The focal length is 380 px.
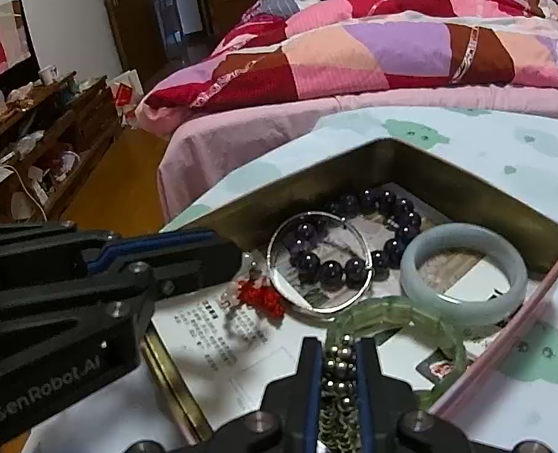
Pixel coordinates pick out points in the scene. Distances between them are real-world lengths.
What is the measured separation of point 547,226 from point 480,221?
4.9cm

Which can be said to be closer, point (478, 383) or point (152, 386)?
point (478, 383)

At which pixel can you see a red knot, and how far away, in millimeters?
(259, 296), 199 millimeters

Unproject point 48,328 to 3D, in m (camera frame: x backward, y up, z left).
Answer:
(-0.082, -0.025, 0.061)

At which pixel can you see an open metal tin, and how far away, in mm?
(474, 182), 201 mm

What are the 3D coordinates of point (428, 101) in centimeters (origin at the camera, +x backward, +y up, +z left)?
(-76.3, 28.7, -32.5)

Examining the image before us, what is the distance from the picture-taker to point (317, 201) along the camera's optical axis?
9.62 inches

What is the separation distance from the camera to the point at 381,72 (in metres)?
0.784

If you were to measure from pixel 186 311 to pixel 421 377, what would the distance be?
0.423ft

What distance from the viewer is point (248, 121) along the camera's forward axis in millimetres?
803

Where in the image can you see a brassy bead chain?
[339,394]

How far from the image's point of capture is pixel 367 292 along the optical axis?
0.201 metres

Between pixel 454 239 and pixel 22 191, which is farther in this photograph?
pixel 22 191

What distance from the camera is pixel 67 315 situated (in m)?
0.086

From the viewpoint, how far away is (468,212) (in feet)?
0.701

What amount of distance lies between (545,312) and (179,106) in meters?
0.870

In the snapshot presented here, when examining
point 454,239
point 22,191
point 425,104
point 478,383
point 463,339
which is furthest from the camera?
point 22,191

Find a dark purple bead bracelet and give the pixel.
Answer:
[394, 219]

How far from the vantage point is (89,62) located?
2.480 metres

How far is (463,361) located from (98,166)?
2165mm

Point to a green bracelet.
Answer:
(394, 317)

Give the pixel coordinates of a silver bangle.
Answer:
[284,265]

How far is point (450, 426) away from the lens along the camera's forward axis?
0.224 ft
